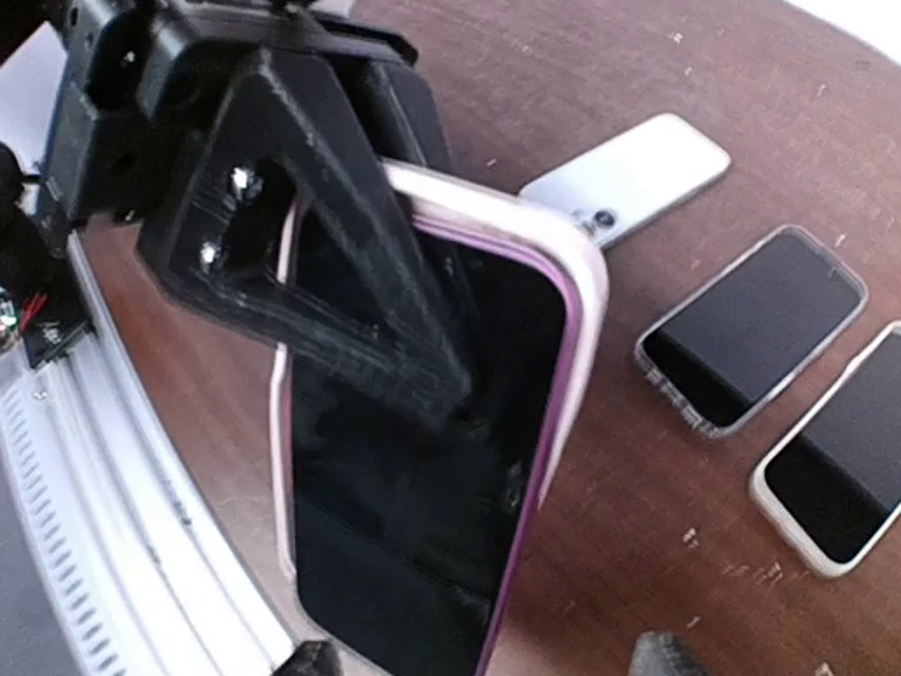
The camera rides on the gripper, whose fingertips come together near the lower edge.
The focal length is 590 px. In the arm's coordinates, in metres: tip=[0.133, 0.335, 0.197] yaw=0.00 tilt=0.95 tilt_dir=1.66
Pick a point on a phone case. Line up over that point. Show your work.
Phone case: at (795, 535)
Going straight down, the gripper lands at: (536, 670)
Offset right in the image ≈ 0.134 m
Offset up in the image ≈ 0.052 m
Image right, in the arm's axes = (cos(yaw), sin(yaw)) = (cos(0.00), sin(0.00)) = (1.000, 0.000)
Image up, in the arm's axes = (-sin(yaw), cos(yaw)) = (0.000, 1.000)
Move = offset right * image right + offset up * image up = 0.134 * (1.000, 0.000) + 0.052 * (0.000, 1.000) = (0.134, 0.052) m
New position = tip + move = (0.133, 0.335) + (0.134, 0.052) = (0.267, 0.387) m
Length of the move = sqrt(0.134^2 + 0.052^2) = 0.144 m
Lined up before the move (within 0.02 m)? 0.144 >= 0.02, so no
